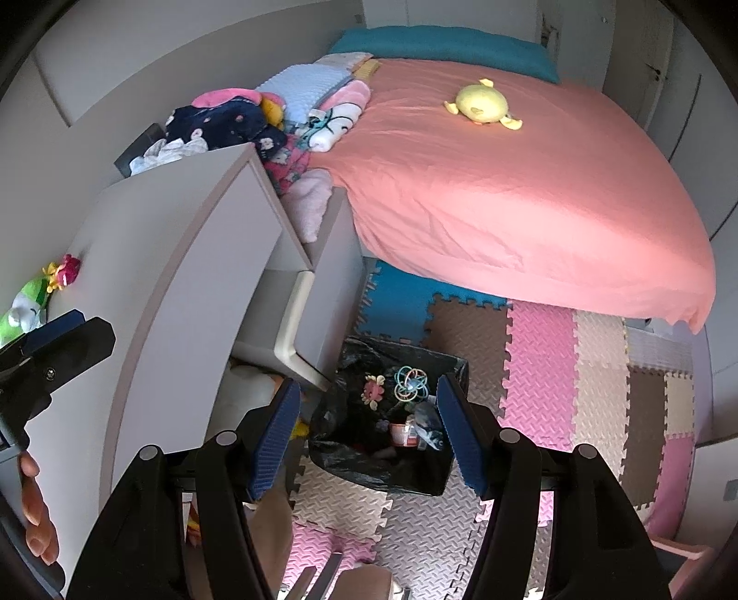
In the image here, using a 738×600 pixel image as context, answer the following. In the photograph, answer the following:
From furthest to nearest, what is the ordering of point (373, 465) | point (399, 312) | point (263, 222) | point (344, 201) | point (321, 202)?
1. point (399, 312)
2. point (344, 201)
3. point (321, 202)
4. point (373, 465)
5. point (263, 222)

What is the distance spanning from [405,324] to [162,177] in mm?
824

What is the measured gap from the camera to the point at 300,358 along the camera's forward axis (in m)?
0.593

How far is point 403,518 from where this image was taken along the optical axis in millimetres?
676

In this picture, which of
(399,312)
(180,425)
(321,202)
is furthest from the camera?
(399,312)

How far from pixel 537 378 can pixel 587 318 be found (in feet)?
1.163

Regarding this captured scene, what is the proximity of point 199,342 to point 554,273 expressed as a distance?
89.9cm

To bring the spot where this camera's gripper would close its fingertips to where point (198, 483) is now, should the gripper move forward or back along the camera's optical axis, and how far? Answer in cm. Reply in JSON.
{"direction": "back", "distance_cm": 7.7}

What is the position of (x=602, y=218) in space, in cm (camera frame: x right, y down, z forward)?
(64.8, -25.7, 55.2)

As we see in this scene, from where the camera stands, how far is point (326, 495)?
2.391 feet

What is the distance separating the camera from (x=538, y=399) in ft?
2.527

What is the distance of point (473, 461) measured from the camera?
7.4 cm

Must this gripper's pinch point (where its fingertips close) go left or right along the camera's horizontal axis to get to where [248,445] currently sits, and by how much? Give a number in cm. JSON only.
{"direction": "left", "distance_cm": 3.7}

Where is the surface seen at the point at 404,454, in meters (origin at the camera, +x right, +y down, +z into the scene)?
(0.100, 0.395, 0.709)

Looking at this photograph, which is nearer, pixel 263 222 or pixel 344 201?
pixel 263 222

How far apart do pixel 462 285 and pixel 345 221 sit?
435 mm

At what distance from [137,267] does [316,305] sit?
1.404 ft

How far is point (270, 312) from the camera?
22.18 inches

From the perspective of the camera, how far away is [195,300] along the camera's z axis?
0.290 m

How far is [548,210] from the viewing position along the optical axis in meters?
0.593

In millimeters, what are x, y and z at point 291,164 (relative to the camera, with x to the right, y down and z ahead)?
(-195, -373, 633)

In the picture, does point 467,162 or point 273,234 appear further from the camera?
point 467,162

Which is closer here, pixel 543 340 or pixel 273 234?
pixel 273 234

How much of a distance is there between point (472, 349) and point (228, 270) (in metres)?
0.780

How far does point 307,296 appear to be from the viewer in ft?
1.907

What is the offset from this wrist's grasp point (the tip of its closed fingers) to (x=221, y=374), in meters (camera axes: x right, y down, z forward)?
(-0.210, 0.054, 0.229)

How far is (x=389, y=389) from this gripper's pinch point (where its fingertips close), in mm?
709
